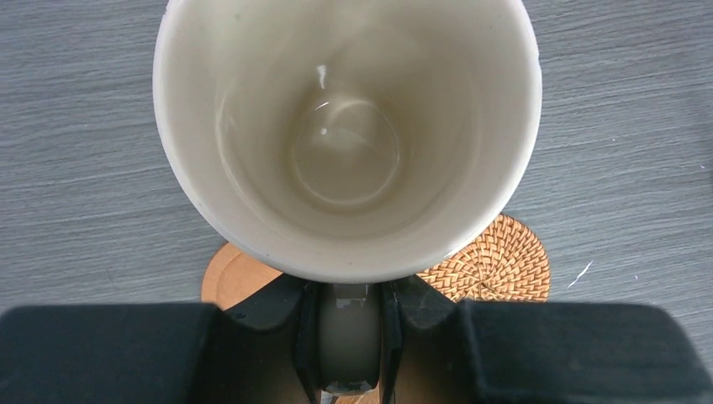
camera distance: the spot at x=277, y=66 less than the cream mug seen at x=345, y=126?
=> yes
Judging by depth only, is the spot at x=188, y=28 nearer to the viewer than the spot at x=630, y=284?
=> yes
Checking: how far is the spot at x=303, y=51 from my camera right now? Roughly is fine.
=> Around 129mm.
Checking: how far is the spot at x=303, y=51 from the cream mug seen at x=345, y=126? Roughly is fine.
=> They're about 50mm apart.
